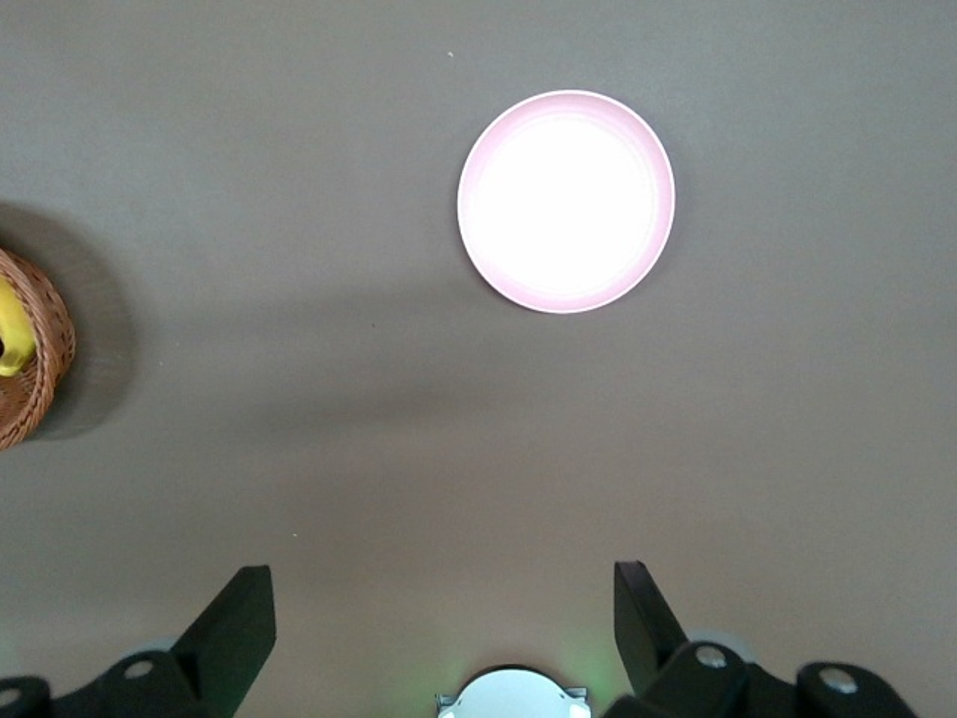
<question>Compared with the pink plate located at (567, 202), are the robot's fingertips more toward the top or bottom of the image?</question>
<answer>bottom</answer>
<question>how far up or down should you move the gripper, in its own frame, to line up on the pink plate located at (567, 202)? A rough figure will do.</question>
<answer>16 centimetres up</answer>
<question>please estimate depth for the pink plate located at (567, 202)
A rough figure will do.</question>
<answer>54 centimetres</answer>
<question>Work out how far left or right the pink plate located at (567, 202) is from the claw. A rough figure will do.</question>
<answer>9 centimetres to the right</answer>
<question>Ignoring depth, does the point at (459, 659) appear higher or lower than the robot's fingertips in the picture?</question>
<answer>lower</answer>
